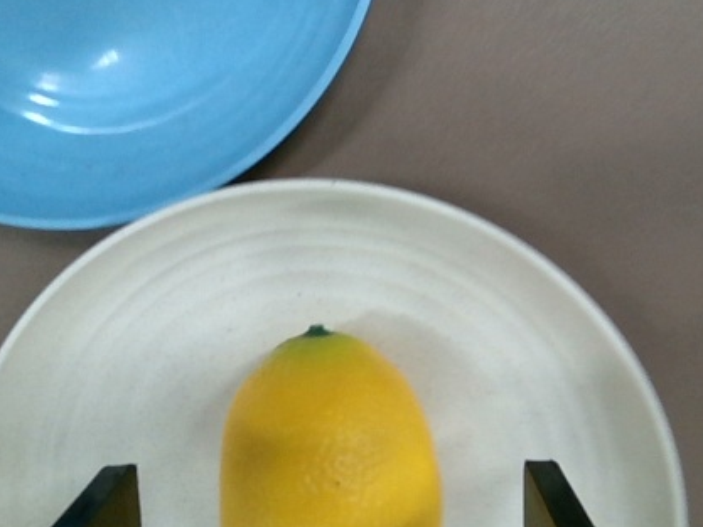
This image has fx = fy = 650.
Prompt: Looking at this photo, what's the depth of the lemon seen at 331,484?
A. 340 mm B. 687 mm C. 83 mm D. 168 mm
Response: D

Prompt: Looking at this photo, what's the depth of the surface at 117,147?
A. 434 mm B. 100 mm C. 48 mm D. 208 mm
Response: D

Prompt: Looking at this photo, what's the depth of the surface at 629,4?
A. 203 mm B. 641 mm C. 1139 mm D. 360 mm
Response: A

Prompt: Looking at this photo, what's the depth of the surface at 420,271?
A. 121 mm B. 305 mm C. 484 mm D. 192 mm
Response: D

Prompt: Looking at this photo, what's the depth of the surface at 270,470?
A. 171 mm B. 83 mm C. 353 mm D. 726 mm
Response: A

